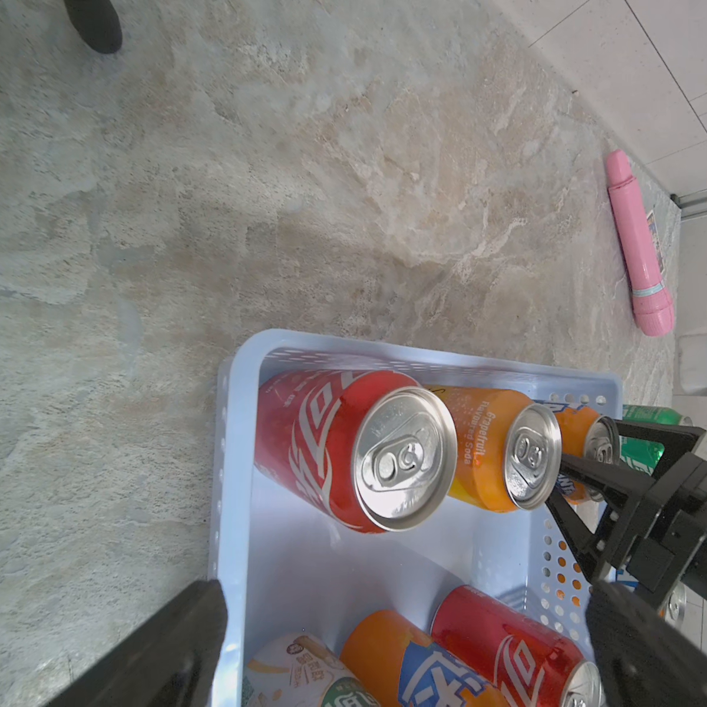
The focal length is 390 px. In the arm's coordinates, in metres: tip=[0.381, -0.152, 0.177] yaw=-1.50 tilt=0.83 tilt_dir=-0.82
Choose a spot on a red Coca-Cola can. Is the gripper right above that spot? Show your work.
Red Coca-Cola can: pixel (355, 435)
Spot straight below the gripper: (218, 474)
Gap right in the image ≈ 0.015 m
Gap up in the image ≈ 0.029 m
Image right, in the arm's axes = (cos(yaw), sin(yaw)) = (cos(-1.50), sin(-1.50)) = (0.071, -0.997)
Image up, in the arm's axes = (-sin(yaw), cos(yaw)) = (0.997, 0.071)
Move = gap right × image right + gap up × image up = 0.015 × (0.071, -0.997) + 0.029 × (0.997, 0.071) = (0.030, -0.013) m
Goal = tip + move = (0.381, -0.152) + (0.030, -0.013) = (0.411, -0.165) m
Distance to move = √(0.030² + (-0.013)²) = 0.033 m
Lined up (within 0.02 m)? 0.033 ≥ 0.02, so no
